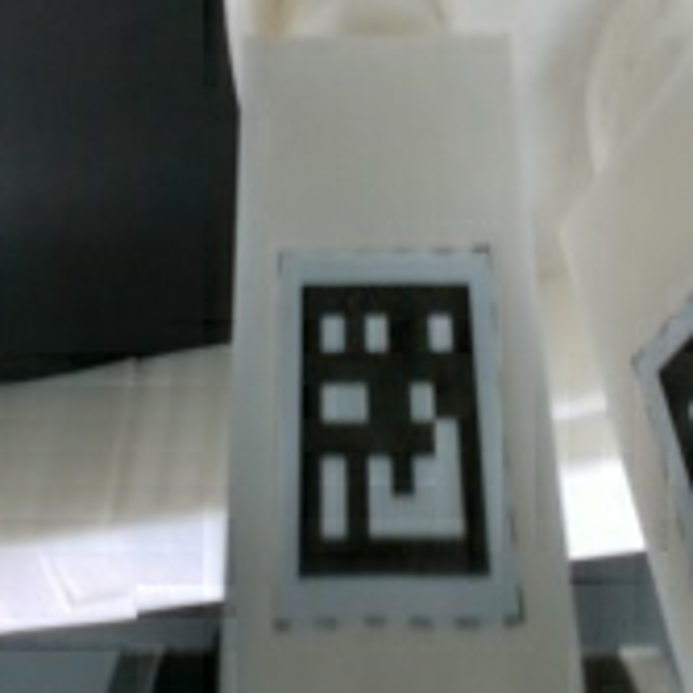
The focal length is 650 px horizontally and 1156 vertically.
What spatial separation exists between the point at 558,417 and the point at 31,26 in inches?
4.59

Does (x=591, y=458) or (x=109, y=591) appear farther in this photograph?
(x=109, y=591)

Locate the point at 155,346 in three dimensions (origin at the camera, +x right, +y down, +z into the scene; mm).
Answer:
(-49, 0, 169)

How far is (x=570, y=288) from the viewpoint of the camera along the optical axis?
14.1 cm

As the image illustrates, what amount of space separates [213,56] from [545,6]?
2.59 inches

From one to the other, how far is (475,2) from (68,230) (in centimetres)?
9.7

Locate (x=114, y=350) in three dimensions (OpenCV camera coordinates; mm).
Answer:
(-60, 1, 170)

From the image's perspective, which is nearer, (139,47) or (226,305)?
(139,47)

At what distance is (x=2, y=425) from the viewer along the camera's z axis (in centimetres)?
16.9

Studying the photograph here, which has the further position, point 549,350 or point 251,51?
point 549,350

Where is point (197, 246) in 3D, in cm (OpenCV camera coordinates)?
(-3.6, -1.3, 15.6)

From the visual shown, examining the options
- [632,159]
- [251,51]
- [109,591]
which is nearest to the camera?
[251,51]

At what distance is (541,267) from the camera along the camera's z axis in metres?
0.15

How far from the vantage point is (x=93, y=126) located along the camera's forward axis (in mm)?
142

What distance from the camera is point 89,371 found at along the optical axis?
0.17 m

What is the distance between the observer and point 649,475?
0.10 metres

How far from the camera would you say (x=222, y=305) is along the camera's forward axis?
0.535 feet

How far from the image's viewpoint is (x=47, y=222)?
0.15 meters

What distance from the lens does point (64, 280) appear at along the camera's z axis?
16.1 cm

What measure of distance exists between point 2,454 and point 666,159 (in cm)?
15.3

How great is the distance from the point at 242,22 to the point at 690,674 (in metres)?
0.08

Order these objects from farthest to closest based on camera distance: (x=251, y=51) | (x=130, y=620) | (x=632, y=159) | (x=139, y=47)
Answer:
1. (x=130, y=620)
2. (x=139, y=47)
3. (x=632, y=159)
4. (x=251, y=51)

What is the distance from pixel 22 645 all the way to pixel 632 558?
0.678 ft
